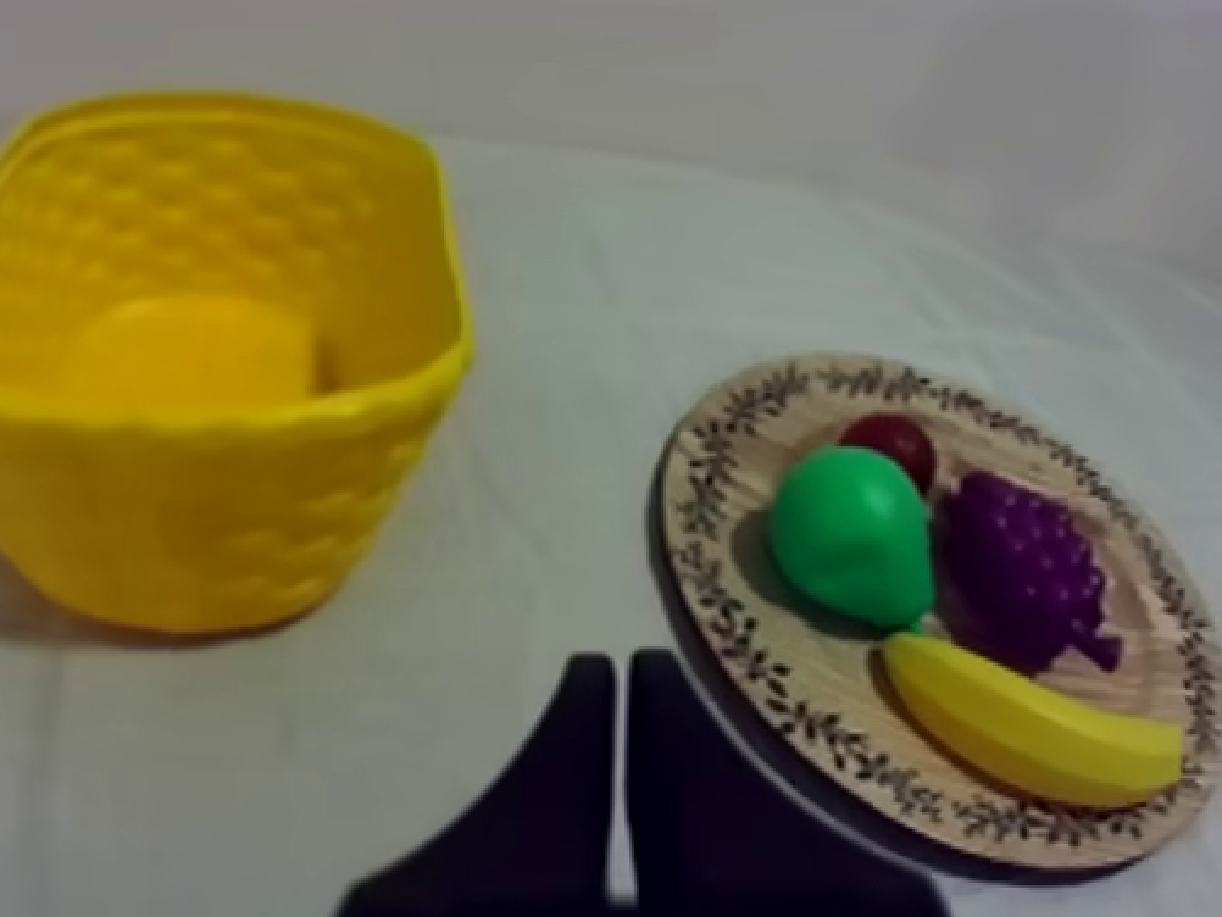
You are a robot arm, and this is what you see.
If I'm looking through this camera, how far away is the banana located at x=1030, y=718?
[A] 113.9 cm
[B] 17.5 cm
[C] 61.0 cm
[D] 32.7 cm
[D]
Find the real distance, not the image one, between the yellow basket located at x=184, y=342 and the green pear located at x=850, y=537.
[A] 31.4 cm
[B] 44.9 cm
[A]
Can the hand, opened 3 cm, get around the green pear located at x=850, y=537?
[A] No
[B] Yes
[A]
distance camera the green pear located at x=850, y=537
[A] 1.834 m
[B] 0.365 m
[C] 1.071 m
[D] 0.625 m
[B]
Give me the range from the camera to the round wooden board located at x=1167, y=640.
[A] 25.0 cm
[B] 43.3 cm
[B]
